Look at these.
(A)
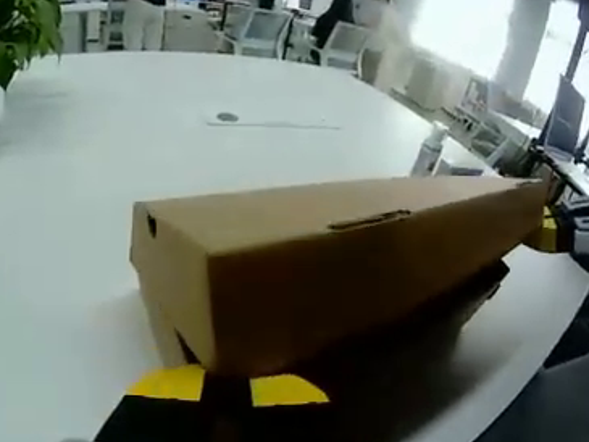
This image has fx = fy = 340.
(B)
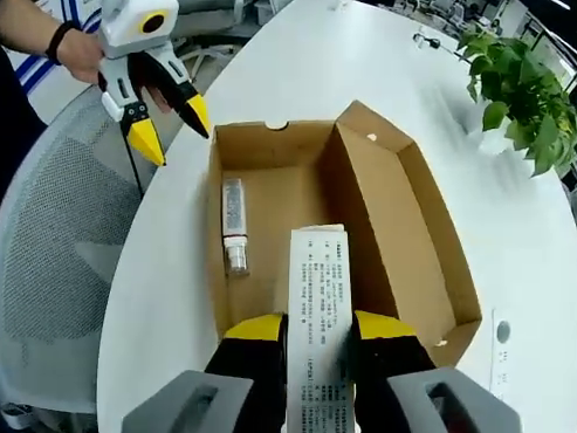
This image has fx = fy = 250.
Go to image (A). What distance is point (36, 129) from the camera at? 15.7 inches
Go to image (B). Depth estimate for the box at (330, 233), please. 4.6 inches
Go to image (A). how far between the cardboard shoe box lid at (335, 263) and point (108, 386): 7.5 inches
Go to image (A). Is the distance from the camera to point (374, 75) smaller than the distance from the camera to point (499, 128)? no
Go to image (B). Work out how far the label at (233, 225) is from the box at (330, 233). 7.3 inches
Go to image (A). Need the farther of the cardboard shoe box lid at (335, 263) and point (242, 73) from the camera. point (242, 73)
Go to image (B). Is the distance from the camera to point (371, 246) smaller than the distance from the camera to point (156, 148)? no
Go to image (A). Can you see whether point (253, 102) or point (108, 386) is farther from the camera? point (253, 102)
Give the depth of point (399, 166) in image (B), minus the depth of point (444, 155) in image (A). -15.2 inches
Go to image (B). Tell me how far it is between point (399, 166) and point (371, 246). 7.3 inches
